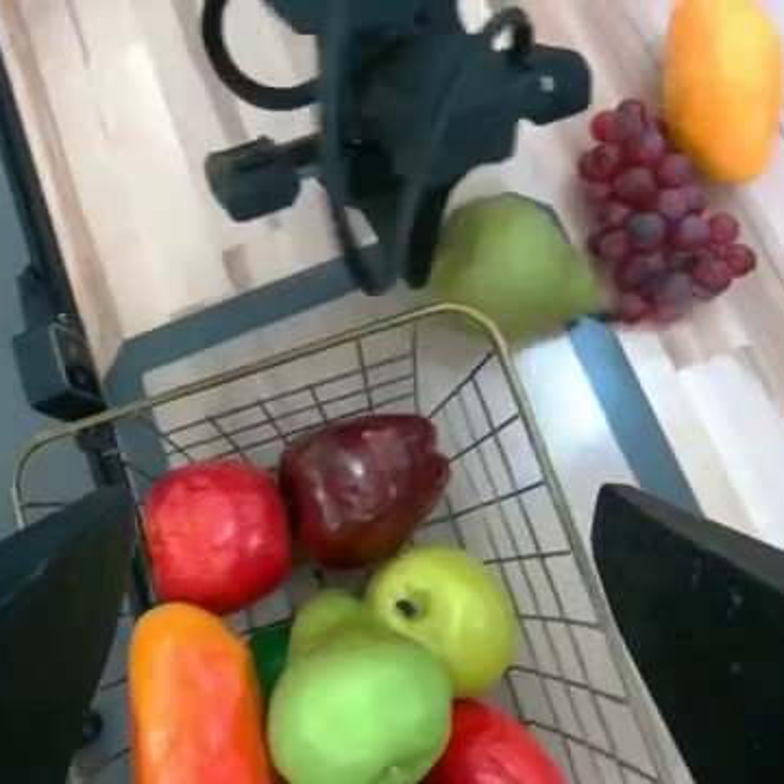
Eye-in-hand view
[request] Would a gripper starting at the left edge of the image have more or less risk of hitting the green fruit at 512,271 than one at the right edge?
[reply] less
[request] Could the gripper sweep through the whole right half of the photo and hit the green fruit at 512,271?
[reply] yes
